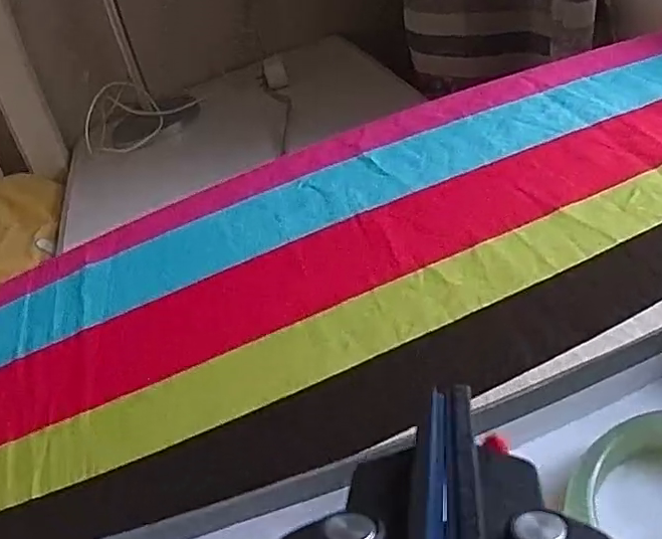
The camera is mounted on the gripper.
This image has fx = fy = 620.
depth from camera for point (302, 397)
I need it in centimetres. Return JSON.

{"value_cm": 27.8}

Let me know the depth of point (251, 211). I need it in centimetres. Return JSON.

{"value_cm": 40.7}

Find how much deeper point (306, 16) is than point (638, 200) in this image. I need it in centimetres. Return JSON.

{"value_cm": 72.0}

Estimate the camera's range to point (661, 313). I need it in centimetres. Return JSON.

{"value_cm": 25.7}

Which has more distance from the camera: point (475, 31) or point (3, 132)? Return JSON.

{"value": "point (3, 132)"}

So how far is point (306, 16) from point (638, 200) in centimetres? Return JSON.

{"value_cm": 85.7}

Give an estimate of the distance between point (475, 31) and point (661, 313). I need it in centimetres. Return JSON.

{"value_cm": 62.2}

